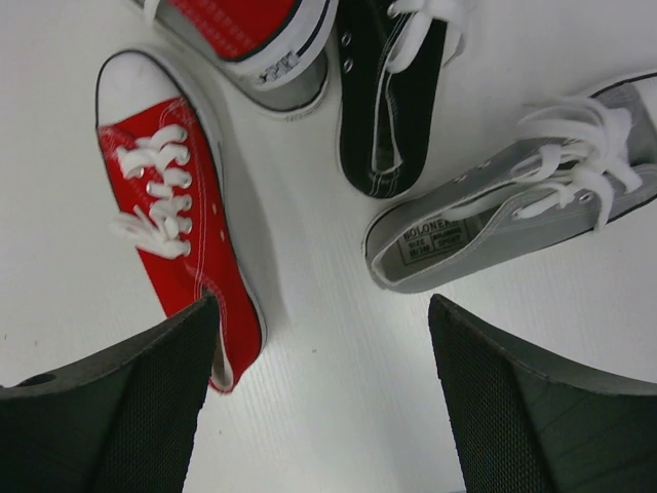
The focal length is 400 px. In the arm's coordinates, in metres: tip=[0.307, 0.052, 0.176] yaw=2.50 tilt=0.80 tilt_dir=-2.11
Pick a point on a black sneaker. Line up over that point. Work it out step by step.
Black sneaker: pixel (391, 40)
Where the gripper would land: (344, 260)
Gap right in the picture: about 0.031 m
Gap up in the picture: about 0.136 m
Picture right, in the arm's axes = (cos(yaw), sin(yaw)) = (cos(2.50), sin(2.50)) = (-0.801, 0.598)
Picture up, in the arm's axes = (-sin(yaw), cos(yaw)) = (-0.598, -0.801)
Move = gap right * picture right + gap up * picture up = 0.031 * (-0.801, 0.598) + 0.136 * (-0.598, -0.801) = (-0.106, -0.090) m
New position = tip + move = (0.307, 0.052) + (-0.106, -0.090) = (0.201, -0.038) m
Distance to move = sqrt((-0.106)^2 + (-0.090)^2) = 0.139 m
Already lined up (within 0.02 m)? 0.139 >= 0.02, so no
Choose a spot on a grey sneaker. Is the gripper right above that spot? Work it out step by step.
Grey sneaker: pixel (578, 169)
Where the gripper would land: (344, 260)
Gap right in the picture: about 0.134 m
Gap up in the picture: about 0.059 m
Picture right, in the arm's axes = (cos(yaw), sin(yaw)) = (cos(2.50), sin(2.50)) = (-0.801, 0.598)
Picture up, in the arm's axes = (-sin(yaw), cos(yaw)) = (-0.598, -0.801)
Move = gap right * picture right + gap up * picture up = 0.134 * (-0.801, 0.598) + 0.059 * (-0.598, -0.801) = (-0.143, 0.033) m
New position = tip + move = (0.307, 0.052) + (-0.143, 0.033) = (0.164, 0.085) m
Distance to move = sqrt((-0.143)^2 + 0.033^2) = 0.147 m
Lined up (within 0.02 m)? 0.147 >= 0.02, so no
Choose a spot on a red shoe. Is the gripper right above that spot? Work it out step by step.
Red shoe: pixel (156, 123)
Where the gripper would land: (344, 260)
Gap right in the picture: about -0.125 m
Gap up in the picture: about 0.097 m
Picture right, in the arm's axes = (cos(yaw), sin(yaw)) = (cos(2.50), sin(2.50)) = (-0.801, 0.598)
Picture up, in the arm's axes = (-sin(yaw), cos(yaw)) = (-0.598, -0.801)
Move = gap right * picture right + gap up * picture up = -0.125 * (-0.801, 0.598) + 0.097 * (-0.598, -0.801) = (0.042, -0.152) m
New position = tip + move = (0.307, 0.052) + (0.042, -0.152) = (0.349, -0.100) m
Distance to move = sqrt(0.042^2 + (-0.152)^2) = 0.158 m
Lined up (within 0.02 m)? 0.158 >= 0.02, so no
